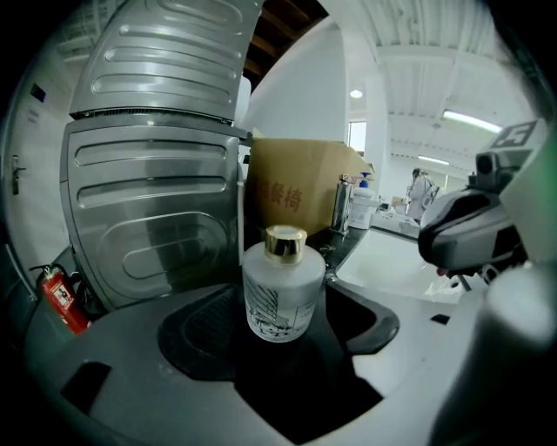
distance from camera to the spot at (396, 218)?
a. 716 millimeters b. 288 millimeters c. 1129 millimeters d. 454 millimeters
-> c
does the cardboard box at (300, 192) exceed 900 millimeters in distance from the camera
a. Yes b. No
-> b
The spot at (375, 231) to the cardboard box at (300, 192), how far?
a. 335 millimeters b. 153 millimeters c. 1608 millimeters d. 734 millimeters
-> a
distance from camera to the spot at (300, 101)?
a. 917 millimeters b. 1473 millimeters
-> a
What is the range offset of the spot at (352, 112) behind the spot at (375, 231)?
a. 799 millimeters b. 388 millimeters c. 1647 millimeters d. 3395 millimeters
-> d
